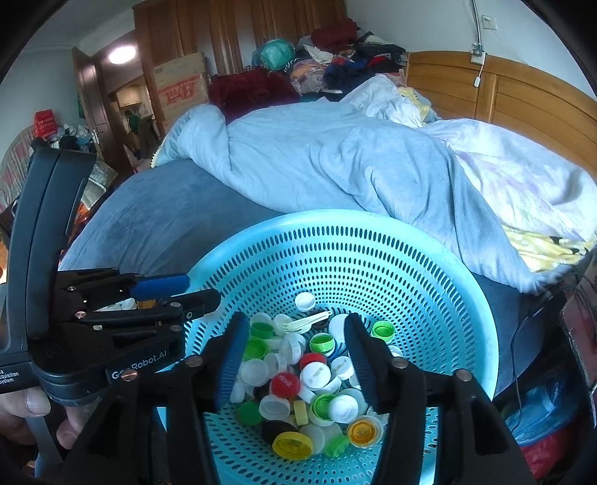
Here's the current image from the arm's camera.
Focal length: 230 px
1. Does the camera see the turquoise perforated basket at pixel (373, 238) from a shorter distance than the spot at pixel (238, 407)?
No.
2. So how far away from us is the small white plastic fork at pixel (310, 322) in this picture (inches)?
12.0
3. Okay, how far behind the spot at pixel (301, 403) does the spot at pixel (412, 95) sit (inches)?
26.3
